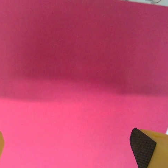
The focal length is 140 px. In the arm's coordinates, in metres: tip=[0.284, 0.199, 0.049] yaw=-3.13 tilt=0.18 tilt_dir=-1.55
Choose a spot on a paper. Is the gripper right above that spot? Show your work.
Paper: at (69, 94)
Spot straight below the gripper: (67, 111)
Offset right in the image ≈ 0.001 m
Offset up in the image ≈ 0.018 m
Image right, in the arm's axes = (cos(yaw), sin(yaw)) = (cos(-3.13), sin(-3.13)) = (-1.000, -0.012)
Image up, in the arm's axes = (-sin(yaw), cos(yaw)) = (0.012, -1.000)
Move = offset right * image right + offset up * image up = 0.001 * (-1.000, -0.012) + 0.018 * (0.012, -1.000) = (-0.001, -0.018) m
New position = tip + move = (0.284, 0.199) + (-0.001, -0.018) = (0.283, 0.181) m
Distance to move = sqrt((-0.001)^2 + (-0.018)^2) = 0.018 m
Lined up (within 0.02 m)? 0.018 < 0.02, so yes
